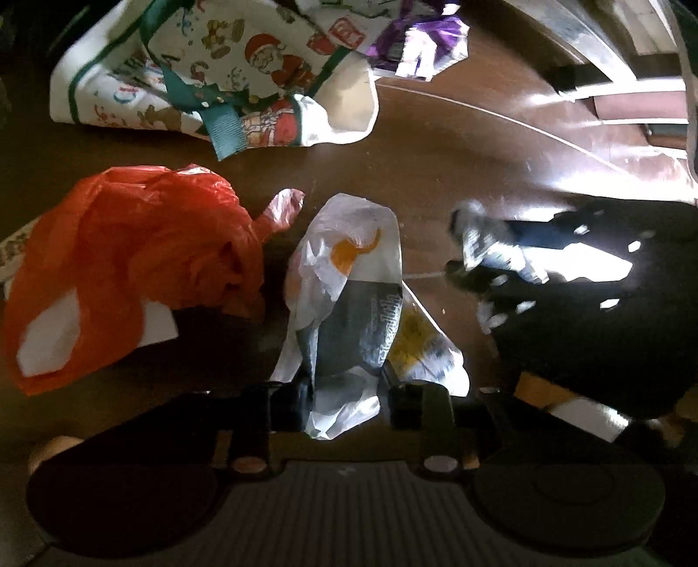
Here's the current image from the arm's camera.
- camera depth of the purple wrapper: 6.1 in.
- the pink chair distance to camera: Not in view.
